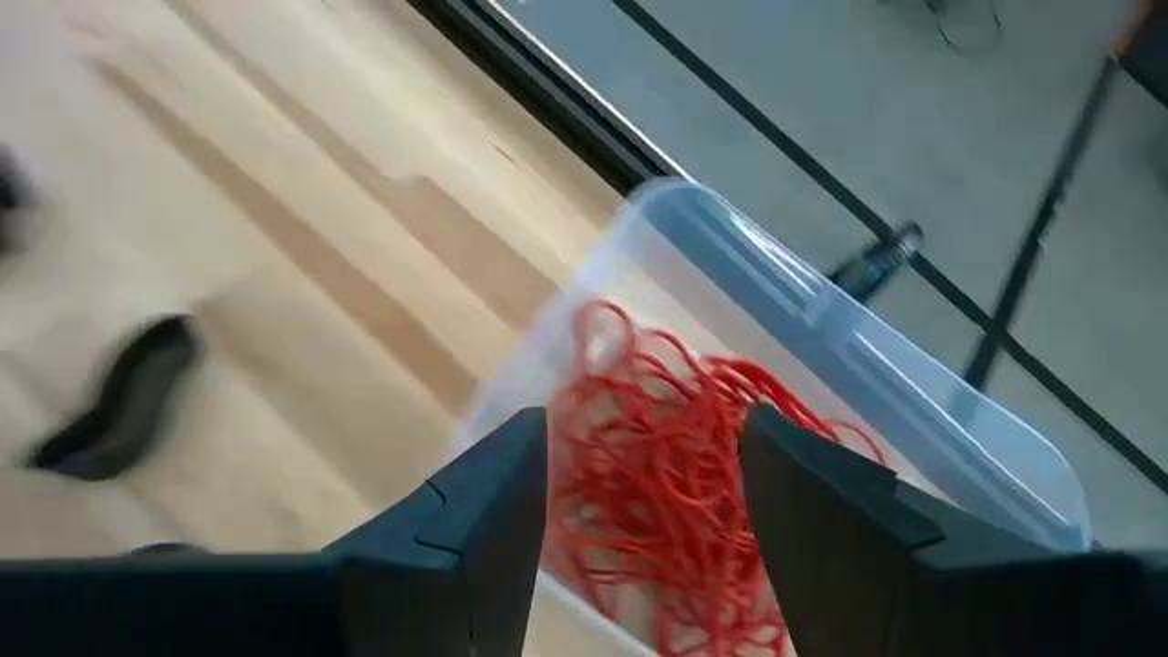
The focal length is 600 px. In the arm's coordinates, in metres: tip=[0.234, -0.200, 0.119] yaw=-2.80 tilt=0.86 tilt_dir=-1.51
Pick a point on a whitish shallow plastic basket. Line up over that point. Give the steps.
Whitish shallow plastic basket: at (707, 281)
Going straight down, the gripper lands at: (516, 526)
Error right in the image ≈ 0.089 m
Error up in the image ≈ 0.121 m
Image right, in the arm's axes = (cos(yaw), sin(yaw)) = (cos(-2.80), sin(-2.80)) = (-0.942, -0.335)
Image up, in the arm's axes = (-sin(yaw), cos(yaw)) = (0.335, -0.942)
Move = error right × image right + error up × image up = 0.089 × (-0.942, -0.335) + 0.121 × (0.335, -0.942) = (-0.043, -0.144) m
Target = tip + move = (0.234, -0.200) + (-0.043, -0.144) = (0.191, -0.344) m
Length of the move = √((-0.043)² + (-0.144)²) = 0.150 m
Lined up already (within 0.02 m)? 0.150 ≥ 0.02, so no
